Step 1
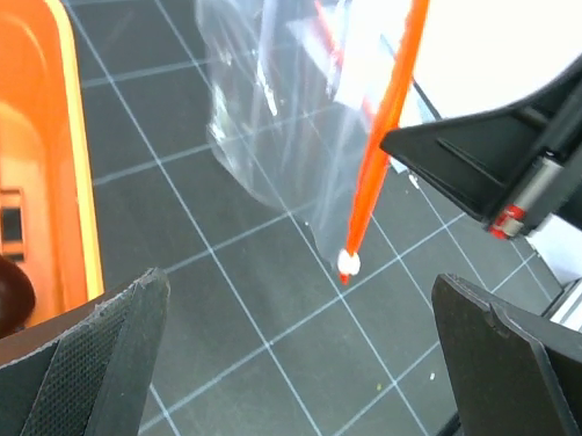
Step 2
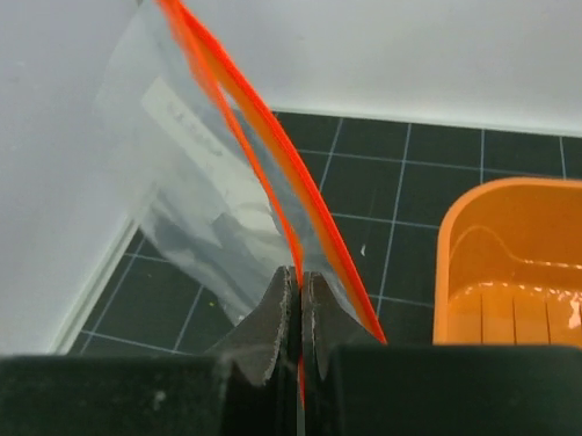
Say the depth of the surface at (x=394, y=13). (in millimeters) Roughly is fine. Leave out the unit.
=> 587
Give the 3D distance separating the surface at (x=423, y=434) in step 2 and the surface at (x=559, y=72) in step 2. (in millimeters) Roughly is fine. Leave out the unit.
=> 680
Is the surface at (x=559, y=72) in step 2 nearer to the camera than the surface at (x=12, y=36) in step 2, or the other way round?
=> surface at (x=12, y=36) in step 2
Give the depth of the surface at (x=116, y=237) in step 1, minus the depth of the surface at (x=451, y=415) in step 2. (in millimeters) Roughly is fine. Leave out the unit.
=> 393
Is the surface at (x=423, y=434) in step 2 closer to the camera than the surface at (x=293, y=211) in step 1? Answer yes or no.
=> Yes
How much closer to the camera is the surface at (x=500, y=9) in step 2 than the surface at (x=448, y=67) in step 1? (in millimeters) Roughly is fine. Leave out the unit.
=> 184
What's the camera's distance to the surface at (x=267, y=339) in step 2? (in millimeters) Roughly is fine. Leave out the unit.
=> 89
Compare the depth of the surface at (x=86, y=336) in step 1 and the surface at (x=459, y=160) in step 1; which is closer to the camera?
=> surface at (x=86, y=336) in step 1
